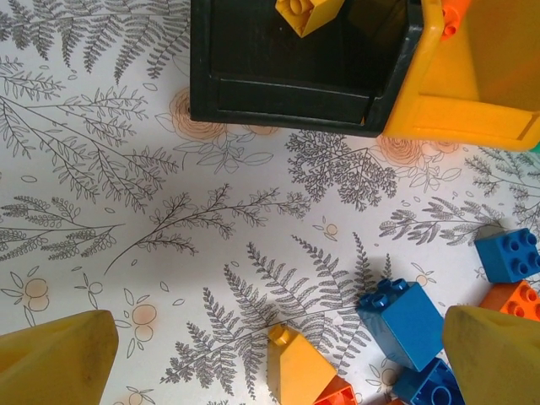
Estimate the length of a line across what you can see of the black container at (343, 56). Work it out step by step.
Actual size ≈ 11.9 cm
Edge pixels: (191, 67), (407, 67)
Apparent size = 407 - 191 = 216 px
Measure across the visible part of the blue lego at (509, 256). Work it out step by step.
Actual size ≈ 3.3 cm
Edge pixels: (503, 233), (516, 281)
Apparent size = sqrt((516 - 503)^2 + (281 - 233)^2) = 50 px
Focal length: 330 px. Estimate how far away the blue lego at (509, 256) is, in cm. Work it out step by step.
Distance from the camera = focal length * actual size / apparent size = 330 * 3.3 / 50 = 21.8 cm
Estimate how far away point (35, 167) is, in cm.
18.8
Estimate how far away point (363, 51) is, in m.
0.22
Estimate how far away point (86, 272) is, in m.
0.18
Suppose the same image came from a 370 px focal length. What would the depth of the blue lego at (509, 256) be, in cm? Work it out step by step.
Distance from the camera = focal length * actual size / apparent size = 370 * 3.3 / 50 = 24.4 cm
